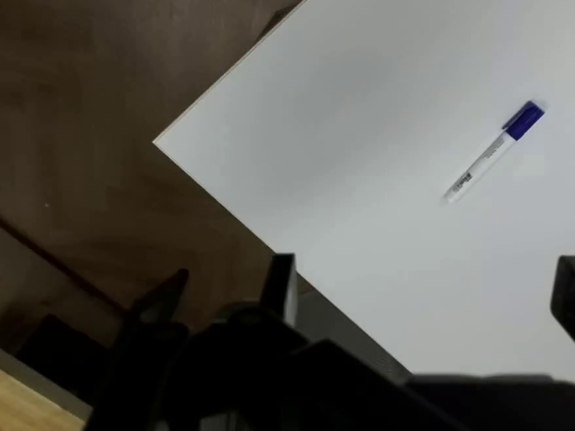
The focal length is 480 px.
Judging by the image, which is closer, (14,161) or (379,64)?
(379,64)

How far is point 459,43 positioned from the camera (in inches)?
17.29

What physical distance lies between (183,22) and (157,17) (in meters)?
0.060

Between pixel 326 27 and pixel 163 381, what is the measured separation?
41.1 cm

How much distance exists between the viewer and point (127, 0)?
1176mm

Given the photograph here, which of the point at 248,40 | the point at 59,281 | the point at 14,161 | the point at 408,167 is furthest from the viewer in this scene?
the point at 59,281

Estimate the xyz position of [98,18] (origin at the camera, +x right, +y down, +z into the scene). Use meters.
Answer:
(-0.449, -0.472, 1.205)

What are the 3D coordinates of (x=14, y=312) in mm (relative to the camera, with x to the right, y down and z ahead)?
(-815, 291, 1540)

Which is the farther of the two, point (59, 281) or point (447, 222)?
point (59, 281)

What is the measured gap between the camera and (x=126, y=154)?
4.557ft

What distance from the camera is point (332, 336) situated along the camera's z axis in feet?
4.442

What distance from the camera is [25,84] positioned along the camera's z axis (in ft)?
4.302

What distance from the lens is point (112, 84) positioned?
1.288 m

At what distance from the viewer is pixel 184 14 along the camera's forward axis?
1178mm

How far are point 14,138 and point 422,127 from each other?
4.176 ft

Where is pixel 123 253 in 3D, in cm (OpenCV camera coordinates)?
(-51.1, 12.0, 157.4)

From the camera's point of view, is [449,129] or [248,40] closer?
[449,129]

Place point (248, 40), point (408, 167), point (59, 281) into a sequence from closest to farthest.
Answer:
1. point (408, 167)
2. point (248, 40)
3. point (59, 281)

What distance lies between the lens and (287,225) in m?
0.565

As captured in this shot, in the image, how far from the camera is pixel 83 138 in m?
1.375

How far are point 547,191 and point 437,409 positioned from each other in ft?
1.673

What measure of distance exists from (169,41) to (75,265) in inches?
31.86

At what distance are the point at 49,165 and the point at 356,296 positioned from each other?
1.139 meters
